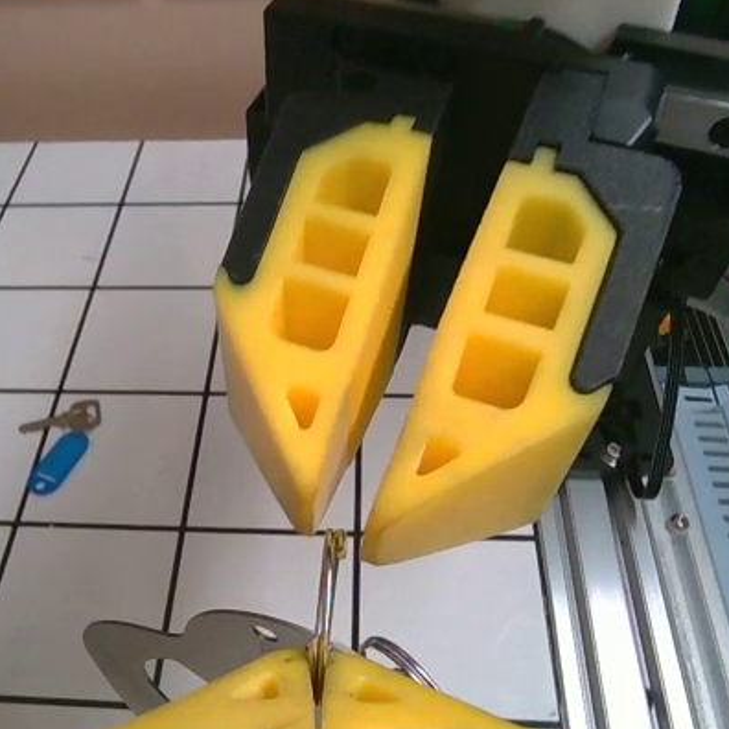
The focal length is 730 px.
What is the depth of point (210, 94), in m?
0.683
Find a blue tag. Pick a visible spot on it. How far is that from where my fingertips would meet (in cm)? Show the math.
Where the fingertips would meet: pixel (313, 692), depth ≈ 9.4 cm
Blue tag: pixel (61, 459), depth ≈ 45.1 cm
Ahead = object depth − fingertip depth = 45.1 − 9.4 = 35.7 cm
Right of the fingertips ≈ -15.1 cm
Down from the fingertips ≈ -1.5 cm
Straight-line distance = √(ahead² + right² + down²) = √(35.7² + (-15.1)² + (-1.5)²) = 38.8 cm
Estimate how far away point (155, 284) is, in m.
0.544
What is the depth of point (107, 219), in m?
0.592
